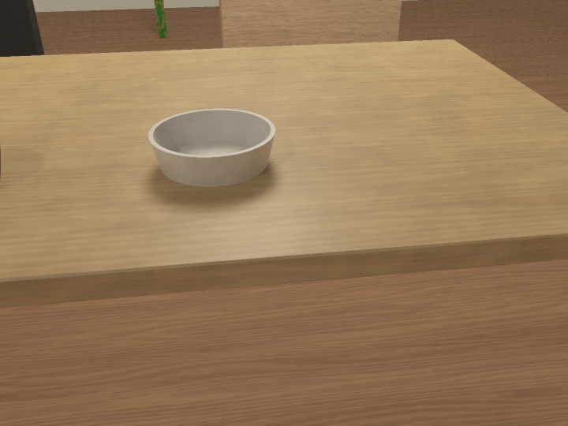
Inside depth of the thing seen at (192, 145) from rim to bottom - 0.036 m
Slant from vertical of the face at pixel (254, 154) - 12 deg
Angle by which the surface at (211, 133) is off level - 77 deg
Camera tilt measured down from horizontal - 31 deg
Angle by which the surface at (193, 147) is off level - 1 deg
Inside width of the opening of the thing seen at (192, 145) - 0.130 m
